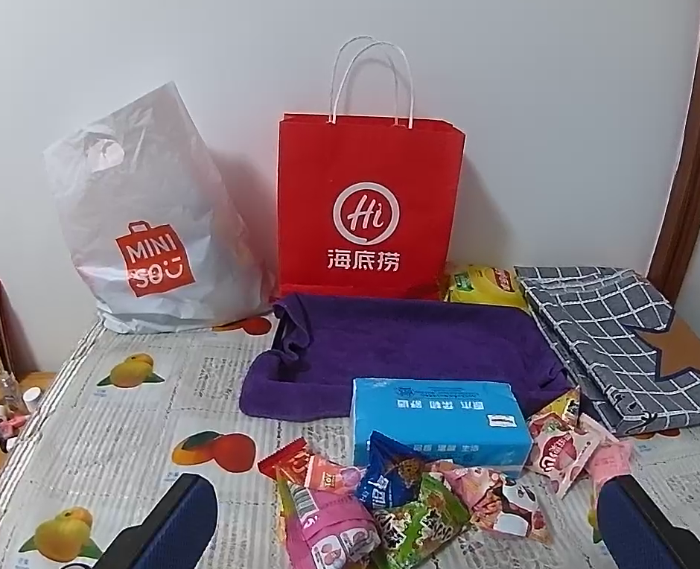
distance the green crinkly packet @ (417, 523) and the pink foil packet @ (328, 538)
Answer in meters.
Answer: Somewhere around 0.072 meters.
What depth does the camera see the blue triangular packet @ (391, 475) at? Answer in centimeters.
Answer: 33.2 centimeters, roughly.
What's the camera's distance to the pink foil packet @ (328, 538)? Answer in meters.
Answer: Around 0.254 meters.
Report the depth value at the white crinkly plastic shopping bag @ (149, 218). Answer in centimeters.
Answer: 50.9 centimeters.
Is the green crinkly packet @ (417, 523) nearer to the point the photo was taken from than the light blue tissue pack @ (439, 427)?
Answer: Yes.
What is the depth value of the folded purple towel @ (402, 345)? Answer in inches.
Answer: Looks like 22.8 inches.
